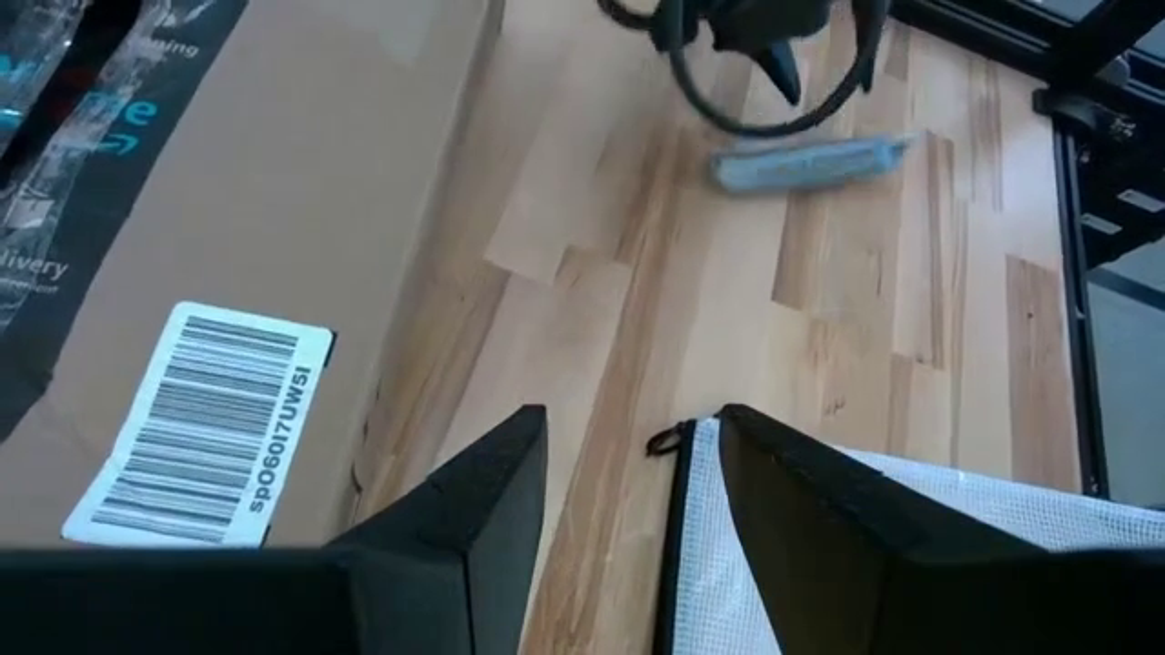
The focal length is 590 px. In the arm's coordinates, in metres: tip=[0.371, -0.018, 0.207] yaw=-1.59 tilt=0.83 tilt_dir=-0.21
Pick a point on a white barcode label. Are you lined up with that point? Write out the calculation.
White barcode label: pixel (202, 424)
Where the gripper would land if lowered straight down: (522, 556)
Offset right in the picture ≈ -0.114 m
Offset up in the picture ≈ 0.025 m
Picture right, in the arm's axes = (cos(yaw), sin(yaw)) = (cos(-1.59), sin(-1.59)) = (-0.019, -1.000)
Picture up, in the arm's axes = (-sin(yaw), cos(yaw)) = (1.000, -0.019)
Move = offset right · picture right + offset up · picture up = -0.114 · (-0.019, -1.000) + 0.025 · (1.000, -0.019) = (0.027, 0.114) m
New position = tip + move = (0.371, -0.018) + (0.027, 0.114) = (0.398, 0.096) m
Distance to move = √(0.027² + 0.114²) = 0.117 m
Lined up (within 0.02 m)? 0.117 ≥ 0.02, so no
